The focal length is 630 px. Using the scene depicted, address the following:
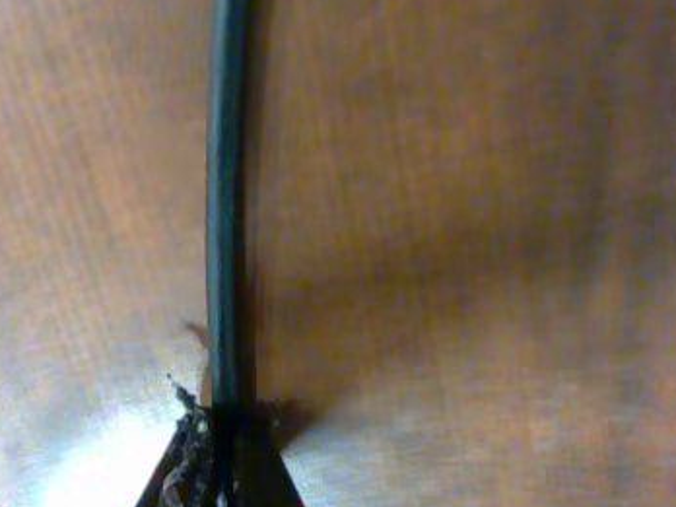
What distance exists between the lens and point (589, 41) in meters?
0.077

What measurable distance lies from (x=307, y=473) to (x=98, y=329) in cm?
4.0

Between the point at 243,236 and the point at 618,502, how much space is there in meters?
0.067

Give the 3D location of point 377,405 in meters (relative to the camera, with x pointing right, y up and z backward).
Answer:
(0.005, -0.022, -0.096)

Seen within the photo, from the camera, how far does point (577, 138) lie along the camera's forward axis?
8.1 cm

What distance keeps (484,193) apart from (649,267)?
23 mm

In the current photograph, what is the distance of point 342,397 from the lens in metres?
0.096

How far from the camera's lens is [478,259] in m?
0.087

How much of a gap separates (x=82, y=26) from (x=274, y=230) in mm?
37

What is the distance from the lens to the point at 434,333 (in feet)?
0.300

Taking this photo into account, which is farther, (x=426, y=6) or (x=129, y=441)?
(x=129, y=441)

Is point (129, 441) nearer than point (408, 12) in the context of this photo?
No

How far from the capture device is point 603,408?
9.5 centimetres

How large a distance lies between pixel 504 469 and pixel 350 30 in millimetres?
67

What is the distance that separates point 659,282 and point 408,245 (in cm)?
3.2

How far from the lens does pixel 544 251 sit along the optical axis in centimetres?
8.7

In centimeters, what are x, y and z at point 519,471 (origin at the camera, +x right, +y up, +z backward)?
(2.6, -3.2, -10.0)

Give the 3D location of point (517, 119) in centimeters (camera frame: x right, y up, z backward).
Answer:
(2.1, 1.6, -8.0)

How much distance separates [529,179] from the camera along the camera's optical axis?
8.3 centimetres

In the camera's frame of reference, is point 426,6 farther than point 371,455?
No

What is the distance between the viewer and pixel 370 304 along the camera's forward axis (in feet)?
0.295
